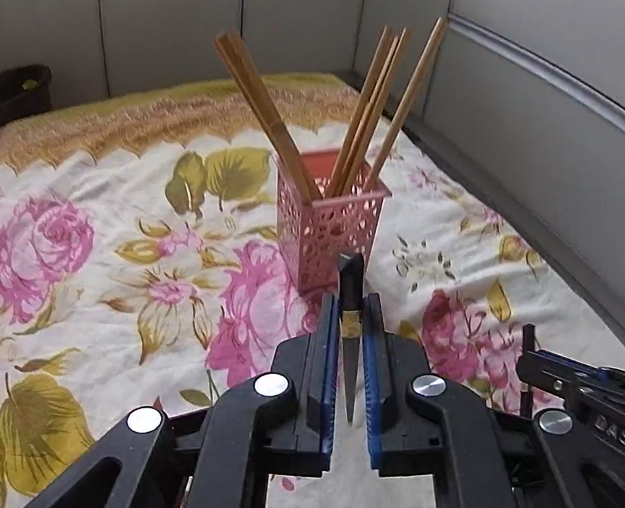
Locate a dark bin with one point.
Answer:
(4, 102)

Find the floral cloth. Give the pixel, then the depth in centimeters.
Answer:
[90,251], 36.8 centimeters

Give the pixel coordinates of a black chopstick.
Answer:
(351, 337)

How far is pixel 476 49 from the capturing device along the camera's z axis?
80.3 cm

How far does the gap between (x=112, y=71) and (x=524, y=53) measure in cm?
103.5

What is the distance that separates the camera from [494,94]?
2.660 feet

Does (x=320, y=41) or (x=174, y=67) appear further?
(x=320, y=41)

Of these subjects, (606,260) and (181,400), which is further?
(606,260)

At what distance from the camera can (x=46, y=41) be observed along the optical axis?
78.1 cm

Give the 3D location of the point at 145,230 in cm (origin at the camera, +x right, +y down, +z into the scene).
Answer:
(-17.4, -2.1, 39.7)

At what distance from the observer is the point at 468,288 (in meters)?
0.370

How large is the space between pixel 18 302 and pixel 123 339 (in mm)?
126

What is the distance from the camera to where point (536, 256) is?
0.409 m

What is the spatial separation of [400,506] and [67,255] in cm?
36.8

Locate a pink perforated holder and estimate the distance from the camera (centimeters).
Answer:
(332, 219), 31.6 centimeters

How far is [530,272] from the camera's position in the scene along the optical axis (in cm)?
39.0

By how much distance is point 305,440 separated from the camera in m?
0.073

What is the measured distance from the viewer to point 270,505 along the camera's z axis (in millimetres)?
235

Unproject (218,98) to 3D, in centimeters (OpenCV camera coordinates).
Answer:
(-15.0, -23.5, 58.6)

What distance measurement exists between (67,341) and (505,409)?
366 millimetres

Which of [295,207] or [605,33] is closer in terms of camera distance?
[295,207]
